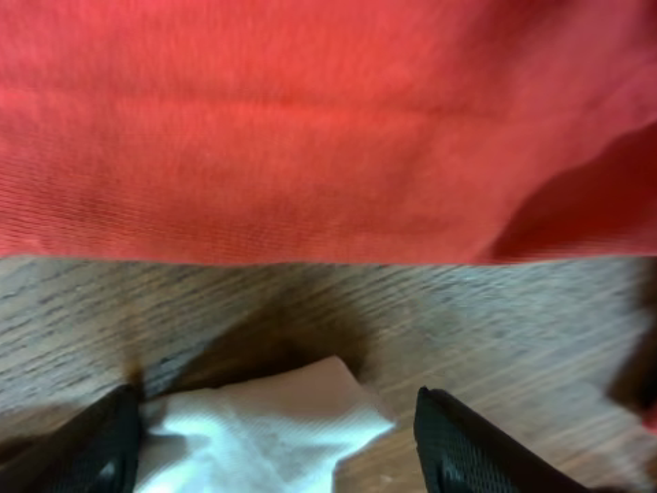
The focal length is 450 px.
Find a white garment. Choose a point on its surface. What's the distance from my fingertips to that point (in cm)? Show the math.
Where the fingertips would meet: pixel (286, 408), depth ≈ 9.5 cm
White garment: pixel (259, 436), depth ≈ 9.5 cm
Ahead = object depth − fingertip depth = 9.5 − 9.5 = 0.0 cm
Right of the fingertips ≈ -0.6 cm
Down from the fingertips ≈ 0.6 cm
Distance = √(ahead² + right² + down²) = √(0.0² + (-0.6)² + 0.6²) = 0.8 cm
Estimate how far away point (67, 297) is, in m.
0.088
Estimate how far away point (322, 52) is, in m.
0.076
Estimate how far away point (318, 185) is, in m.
0.085
